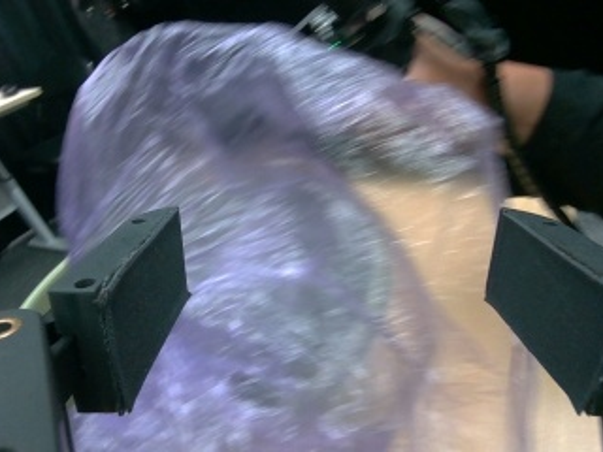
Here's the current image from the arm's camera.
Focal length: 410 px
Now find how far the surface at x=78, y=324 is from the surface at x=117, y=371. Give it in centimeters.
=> Best guess: 1.1 cm.
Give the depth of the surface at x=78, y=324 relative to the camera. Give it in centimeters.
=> Roughly 6.7 cm from the viewpoint.
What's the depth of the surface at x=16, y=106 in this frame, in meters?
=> It's about 1.515 m away.
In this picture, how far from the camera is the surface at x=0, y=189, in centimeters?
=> The camera is 183.7 cm from the surface at x=0, y=189.
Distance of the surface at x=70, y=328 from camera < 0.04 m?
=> no
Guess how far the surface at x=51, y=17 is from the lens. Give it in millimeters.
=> The surface at x=51, y=17 sits about 1911 mm away.
